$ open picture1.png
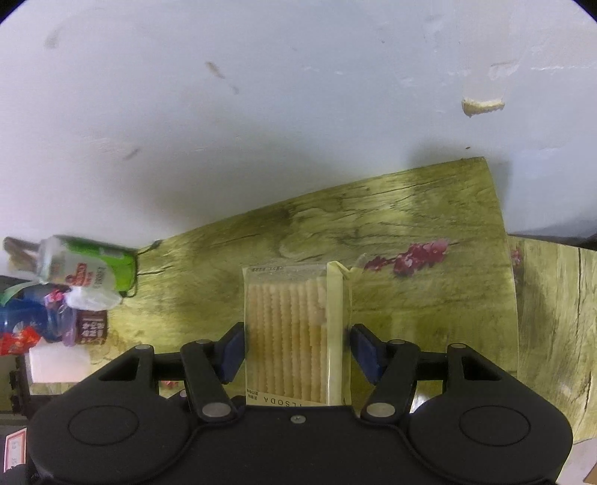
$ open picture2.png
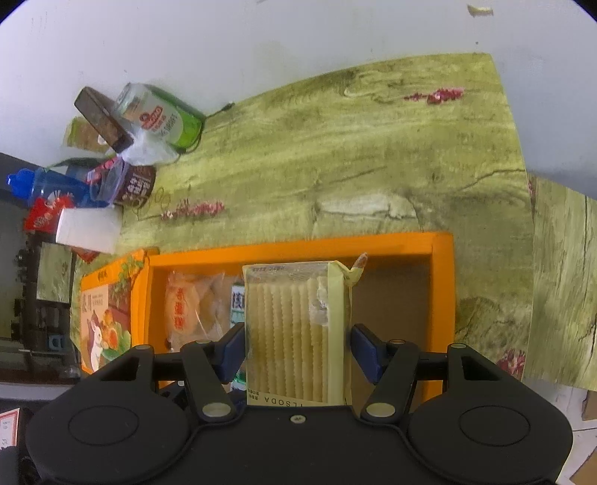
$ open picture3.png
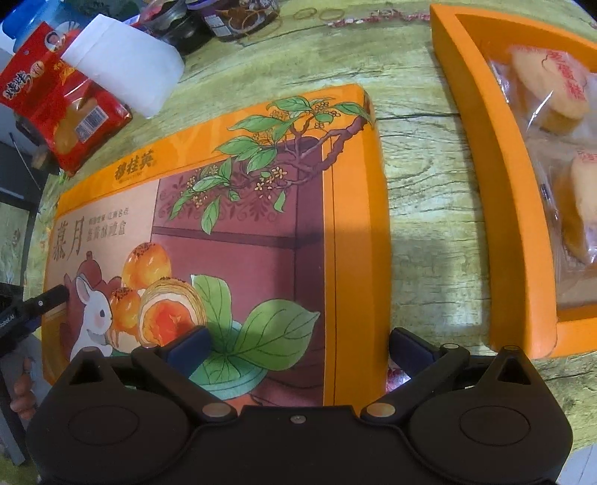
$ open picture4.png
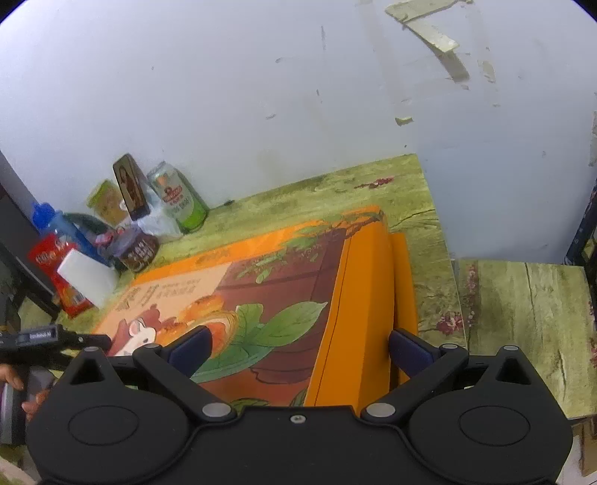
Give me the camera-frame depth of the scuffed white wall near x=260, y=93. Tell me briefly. 16.4 inches.
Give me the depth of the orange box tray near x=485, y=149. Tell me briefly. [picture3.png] Around 4.8 inches.
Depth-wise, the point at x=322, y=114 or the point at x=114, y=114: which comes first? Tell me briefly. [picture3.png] The point at x=322, y=114, by the look of it.
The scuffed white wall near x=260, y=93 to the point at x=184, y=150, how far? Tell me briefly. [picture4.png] Roughly 8.3 inches.
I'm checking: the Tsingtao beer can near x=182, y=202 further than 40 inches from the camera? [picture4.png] No
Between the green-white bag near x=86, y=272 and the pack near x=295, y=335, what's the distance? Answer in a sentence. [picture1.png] My estimate is 13.9 inches.
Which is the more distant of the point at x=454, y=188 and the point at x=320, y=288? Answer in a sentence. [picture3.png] The point at x=454, y=188 is the more distant one.
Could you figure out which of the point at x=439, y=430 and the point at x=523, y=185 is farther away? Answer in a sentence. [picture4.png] I think the point at x=523, y=185.
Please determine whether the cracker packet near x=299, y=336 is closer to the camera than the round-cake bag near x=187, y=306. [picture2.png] Yes
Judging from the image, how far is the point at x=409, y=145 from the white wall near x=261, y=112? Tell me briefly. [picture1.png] 4.1 inches or so.
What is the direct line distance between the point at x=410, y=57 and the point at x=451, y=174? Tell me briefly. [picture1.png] Roughly 4.7 inches in a straight line.
